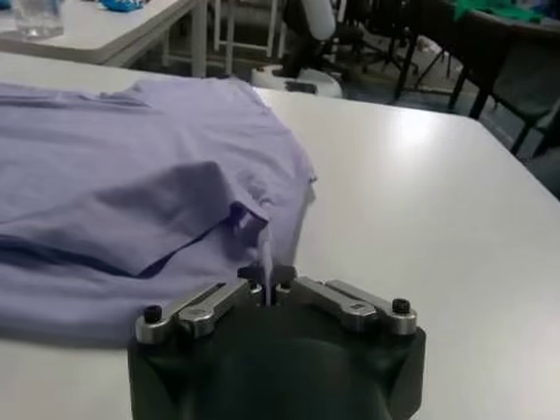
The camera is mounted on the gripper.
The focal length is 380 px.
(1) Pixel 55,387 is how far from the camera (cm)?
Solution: ~17.9 cm
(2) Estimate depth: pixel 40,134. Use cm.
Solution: ~35.8 cm
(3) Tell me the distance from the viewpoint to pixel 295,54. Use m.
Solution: ~2.227 m
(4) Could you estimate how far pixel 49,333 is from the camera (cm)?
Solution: ~20.1 cm
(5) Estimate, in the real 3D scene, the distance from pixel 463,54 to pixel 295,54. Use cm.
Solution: ~93.0 cm
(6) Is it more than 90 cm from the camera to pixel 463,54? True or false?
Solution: true
